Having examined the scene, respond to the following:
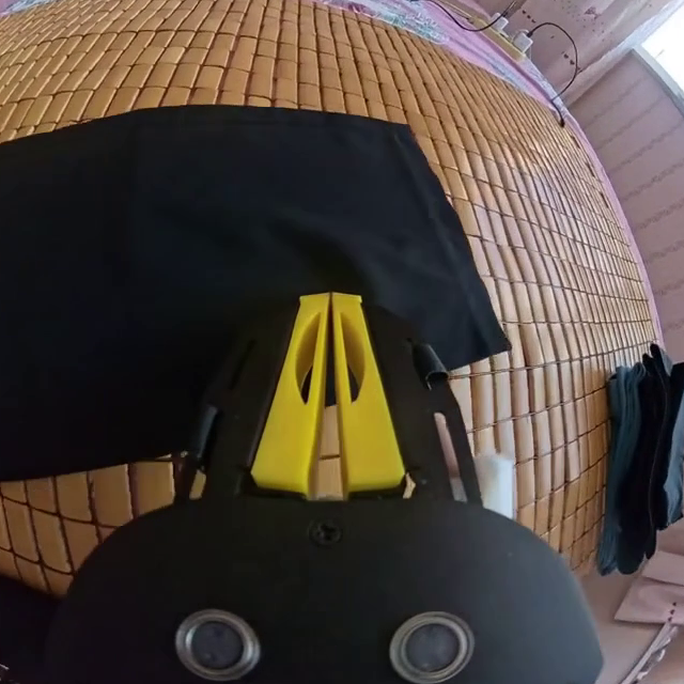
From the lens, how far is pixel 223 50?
0.661 feet

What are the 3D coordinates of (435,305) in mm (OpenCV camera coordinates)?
(69, -26, 214)

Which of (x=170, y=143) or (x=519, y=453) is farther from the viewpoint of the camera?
(x=519, y=453)

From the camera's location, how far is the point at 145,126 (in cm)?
15.7

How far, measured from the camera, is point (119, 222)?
142 millimetres

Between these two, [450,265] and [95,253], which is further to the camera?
[450,265]

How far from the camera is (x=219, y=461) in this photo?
6.3 centimetres

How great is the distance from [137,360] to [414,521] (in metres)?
0.15

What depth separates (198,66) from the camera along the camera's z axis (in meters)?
0.19

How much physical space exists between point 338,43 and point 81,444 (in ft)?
1.60

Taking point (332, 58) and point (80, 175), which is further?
point (332, 58)

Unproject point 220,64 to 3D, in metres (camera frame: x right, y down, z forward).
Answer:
(-0.119, -0.267, 0.196)

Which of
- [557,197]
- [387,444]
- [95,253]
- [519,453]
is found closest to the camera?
[387,444]

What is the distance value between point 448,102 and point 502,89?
280 mm

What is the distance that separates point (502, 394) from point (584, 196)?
499mm

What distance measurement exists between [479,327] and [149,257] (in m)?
0.24

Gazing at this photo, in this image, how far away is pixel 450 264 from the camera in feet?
0.75

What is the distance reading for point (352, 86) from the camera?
0.25 m

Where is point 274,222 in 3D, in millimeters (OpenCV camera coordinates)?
(-44, -77, 182)

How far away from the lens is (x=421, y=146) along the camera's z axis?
0.26 meters

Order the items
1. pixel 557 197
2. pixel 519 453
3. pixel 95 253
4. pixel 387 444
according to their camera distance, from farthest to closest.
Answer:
pixel 557 197, pixel 519 453, pixel 95 253, pixel 387 444

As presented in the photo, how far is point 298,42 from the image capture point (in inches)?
9.52

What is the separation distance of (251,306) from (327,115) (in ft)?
0.64
